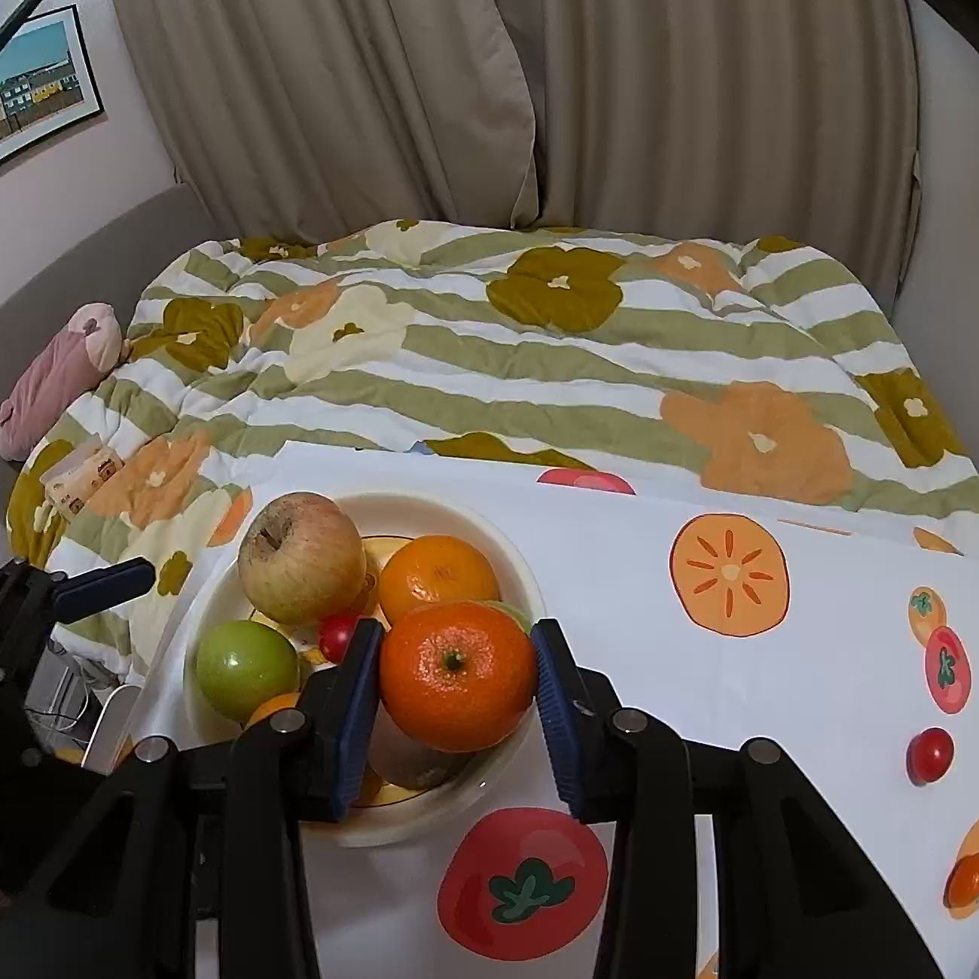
Input: If this photo were rotated a full 360 degrees, would the mandarin @ (458, 676) end up to the left or right of the snack packet @ (80, 479)?
Output: right
Input: Suppose you trimmed away the right half of the picture. Would most of the snack packet @ (80, 479) remain?
Output: yes
Input: If the arm drove the camera straight at either of the snack packet @ (80, 479) or the mandarin @ (458, 676) at the same speed, which would leave more time to stop before impact?
Output: the snack packet
